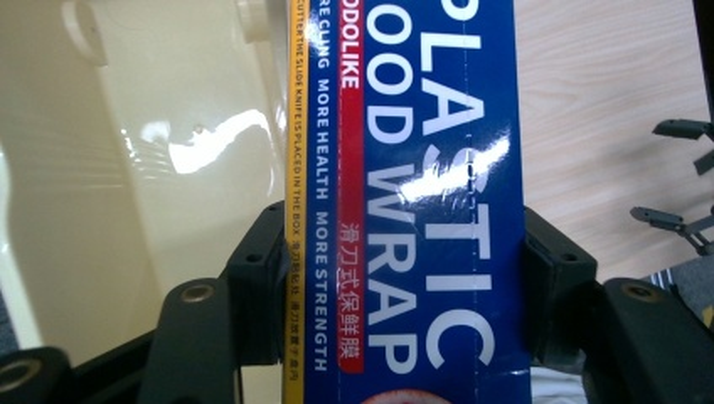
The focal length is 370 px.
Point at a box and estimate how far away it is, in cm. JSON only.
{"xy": [404, 231], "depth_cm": 8.1}
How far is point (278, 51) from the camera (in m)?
0.350
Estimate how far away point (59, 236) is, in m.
0.221
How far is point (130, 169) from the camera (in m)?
0.327
